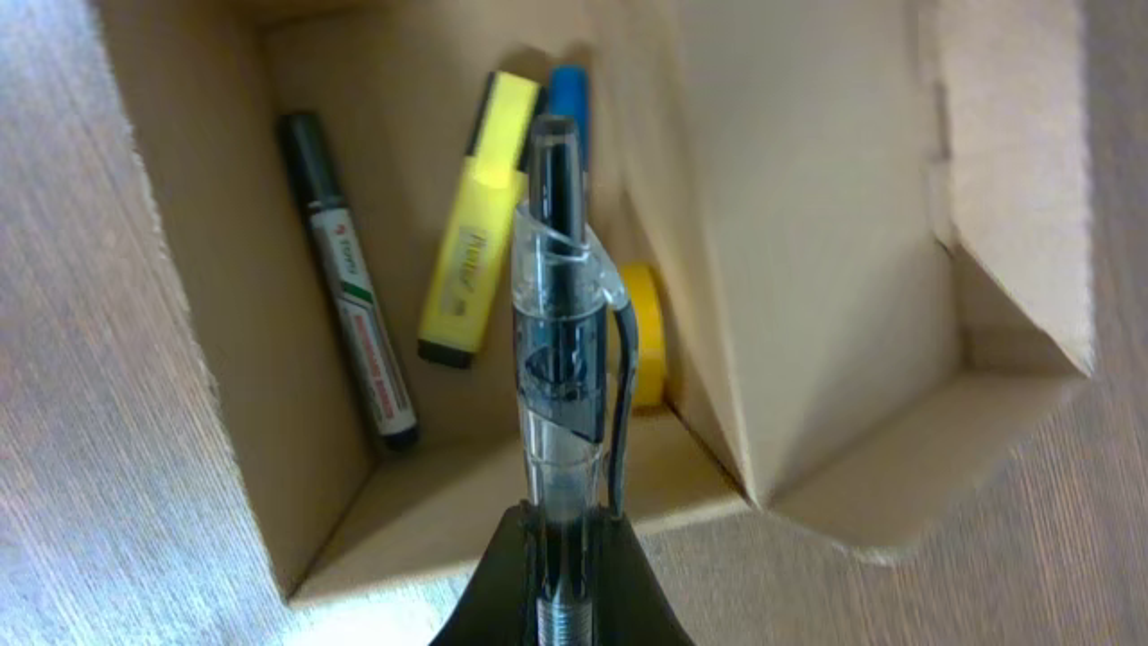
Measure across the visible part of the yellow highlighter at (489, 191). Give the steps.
Physical span ≈ 11.7 cm
Endpoints: (442, 362), (521, 77)
Apparent span = sqrt((521 - 442)^2 + (362 - 77)^2) = 296 px
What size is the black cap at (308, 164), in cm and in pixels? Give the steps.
Physical span ≈ 3.7 cm
Endpoints: (291, 113), (322, 207)
Apparent span = sqrt((322 - 291)^2 + (207 - 113)^2) = 99 px
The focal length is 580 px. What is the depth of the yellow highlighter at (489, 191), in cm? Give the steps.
Depth = focal length * physical span / apparent span = 580 * 11.7 / 296 = 22.9 cm
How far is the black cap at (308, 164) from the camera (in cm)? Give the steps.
Depth = focal length * physical span / apparent span = 580 * 3.7 / 99 = 21.7 cm
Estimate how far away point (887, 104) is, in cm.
20.0
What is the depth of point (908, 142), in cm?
20.8
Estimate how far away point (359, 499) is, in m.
0.216
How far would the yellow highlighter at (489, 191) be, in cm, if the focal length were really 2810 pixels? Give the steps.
Depth = focal length * physical span / apparent span = 2810 * 11.7 / 296 = 111.1 cm
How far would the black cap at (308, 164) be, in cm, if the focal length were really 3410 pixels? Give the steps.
Depth = focal length * physical span / apparent span = 3410 * 3.7 / 99 = 127.4 cm
